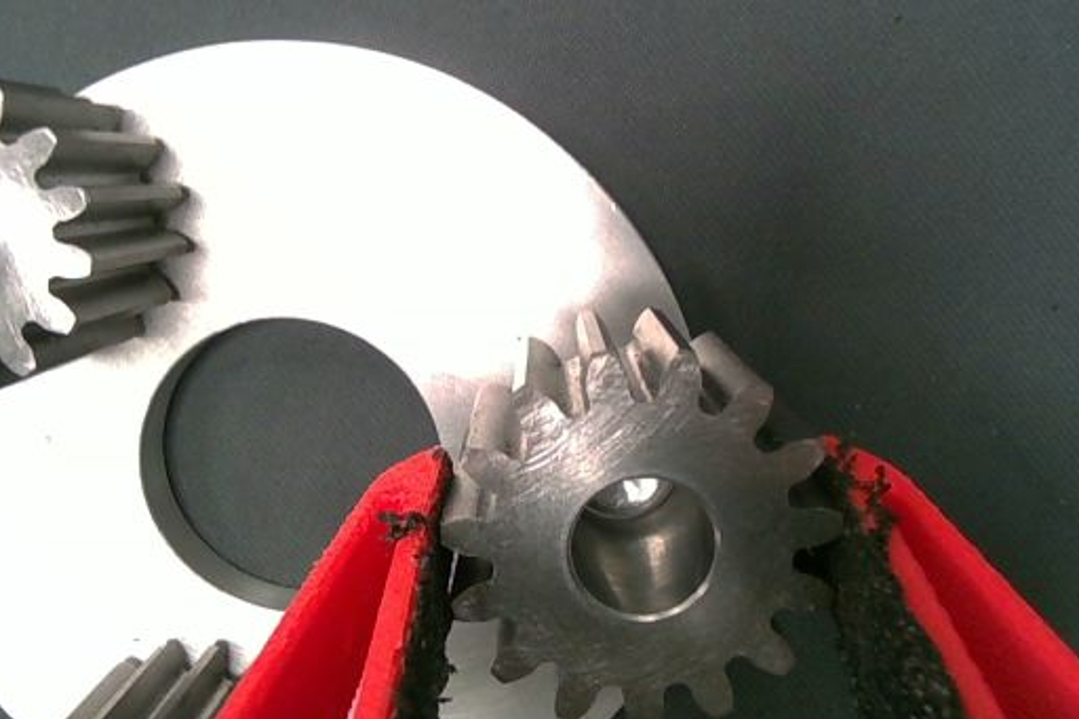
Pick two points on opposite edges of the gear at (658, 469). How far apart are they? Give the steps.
Actual size: about 3.7 cm
Edge pixels: (599, 691), (692, 344)
Apparent size = sqrt((692 - 599)^2 + (691 - 344)^2) = 359 px
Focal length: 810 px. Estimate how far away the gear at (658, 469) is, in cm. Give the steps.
Depth = focal length * actual size / apparent size = 810 * 3.7 / 359 = 8.3 cm
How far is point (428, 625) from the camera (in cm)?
7.5
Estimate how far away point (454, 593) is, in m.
0.08
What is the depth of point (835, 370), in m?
0.14
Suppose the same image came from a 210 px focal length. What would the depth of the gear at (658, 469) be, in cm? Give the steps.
Depth = focal length * actual size / apparent size = 210 * 3.7 / 359 = 2.2 cm
